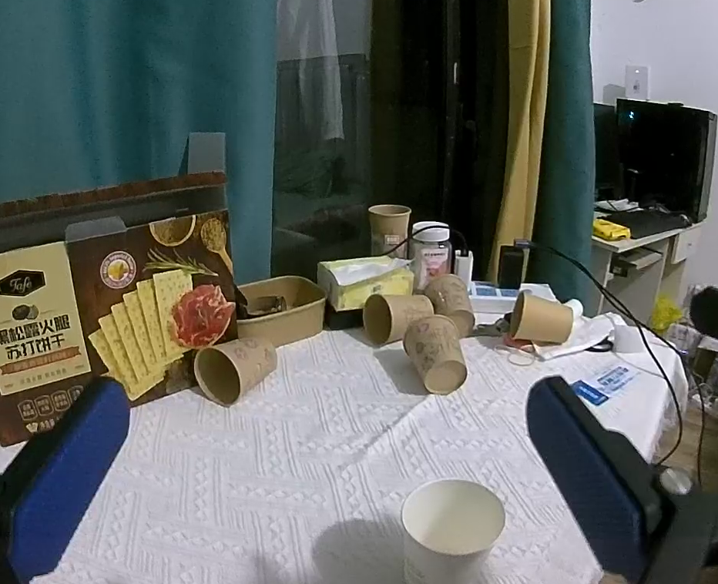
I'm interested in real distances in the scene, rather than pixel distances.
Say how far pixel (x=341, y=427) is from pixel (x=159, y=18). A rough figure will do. 54 centimeters
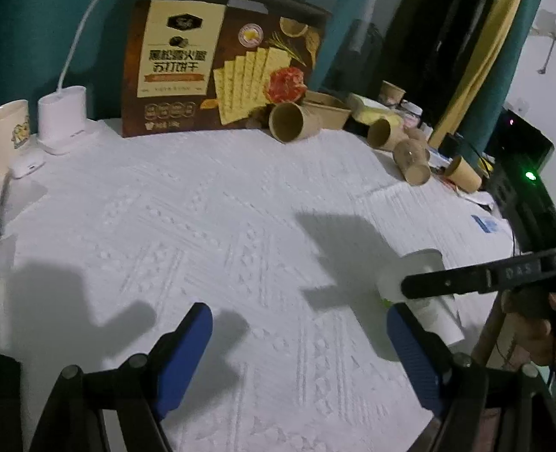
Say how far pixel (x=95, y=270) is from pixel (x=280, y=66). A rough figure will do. 41 centimeters
